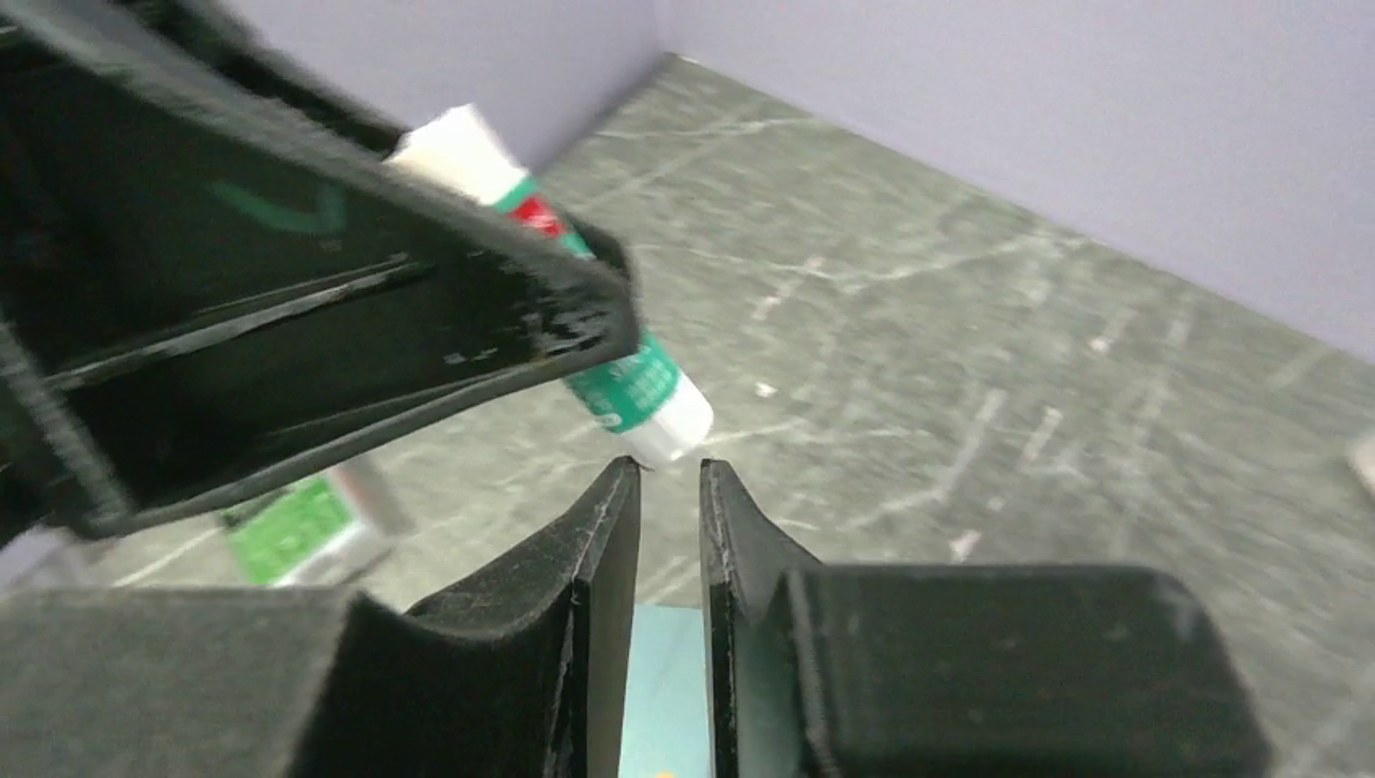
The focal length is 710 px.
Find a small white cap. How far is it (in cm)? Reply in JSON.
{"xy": [451, 149], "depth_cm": 11.2}
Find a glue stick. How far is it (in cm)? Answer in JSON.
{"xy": [638, 393], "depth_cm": 13.3}
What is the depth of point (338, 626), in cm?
3.2
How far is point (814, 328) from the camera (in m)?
0.56
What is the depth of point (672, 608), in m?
0.47
